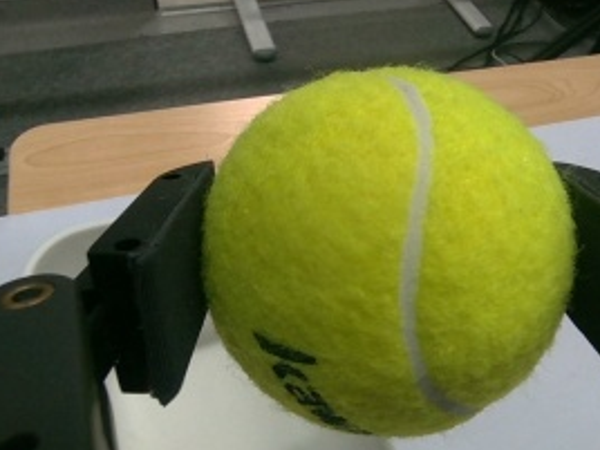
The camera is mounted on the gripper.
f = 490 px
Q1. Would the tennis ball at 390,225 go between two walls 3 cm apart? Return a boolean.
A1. False

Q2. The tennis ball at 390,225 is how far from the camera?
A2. Approximately 5.8 cm

